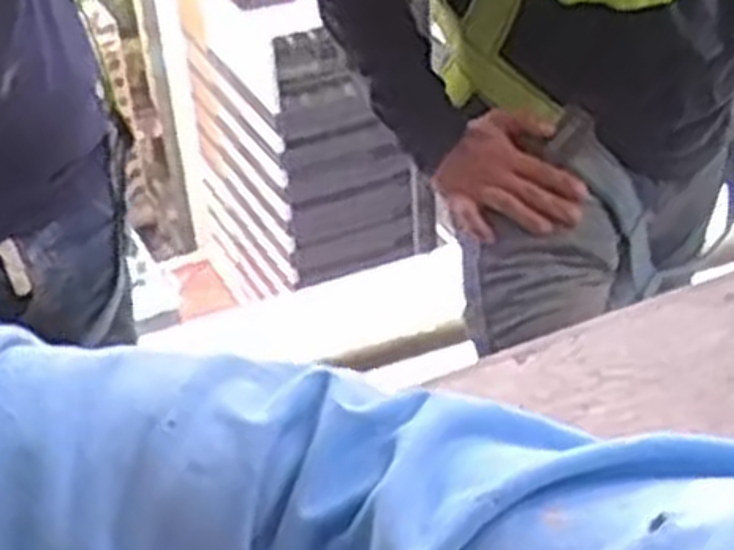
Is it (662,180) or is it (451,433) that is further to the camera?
(662,180)

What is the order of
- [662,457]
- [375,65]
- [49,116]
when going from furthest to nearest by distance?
[375,65]
[49,116]
[662,457]

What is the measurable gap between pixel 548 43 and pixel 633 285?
0.268 m

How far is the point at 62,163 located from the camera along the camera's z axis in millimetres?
1172

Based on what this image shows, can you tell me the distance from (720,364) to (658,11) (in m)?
0.500

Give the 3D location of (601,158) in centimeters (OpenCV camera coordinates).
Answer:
(22.7, -11.3, 119.2)

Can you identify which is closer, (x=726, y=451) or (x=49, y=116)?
(x=726, y=451)

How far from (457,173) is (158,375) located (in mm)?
880

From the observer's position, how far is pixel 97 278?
121.1 centimetres

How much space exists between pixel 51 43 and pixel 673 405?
0.677 m

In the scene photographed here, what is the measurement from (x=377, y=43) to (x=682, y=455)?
3.307 ft

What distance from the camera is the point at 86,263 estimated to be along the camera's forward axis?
118.7cm

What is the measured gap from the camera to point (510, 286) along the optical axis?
3.892ft

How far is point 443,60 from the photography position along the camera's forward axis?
4.057ft

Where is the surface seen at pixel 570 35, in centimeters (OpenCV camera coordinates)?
(19.7, -23.3, 120.1)

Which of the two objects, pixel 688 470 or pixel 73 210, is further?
pixel 73 210

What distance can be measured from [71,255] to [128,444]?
2.960ft

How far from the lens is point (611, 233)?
1209 mm

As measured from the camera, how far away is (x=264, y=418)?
0.303 metres

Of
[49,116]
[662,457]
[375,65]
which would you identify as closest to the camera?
[662,457]

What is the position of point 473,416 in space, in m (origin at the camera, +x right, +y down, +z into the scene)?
(0.027, 0.037, 0.319)

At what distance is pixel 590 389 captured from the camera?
0.749 meters

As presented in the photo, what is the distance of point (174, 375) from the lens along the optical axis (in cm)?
30.6
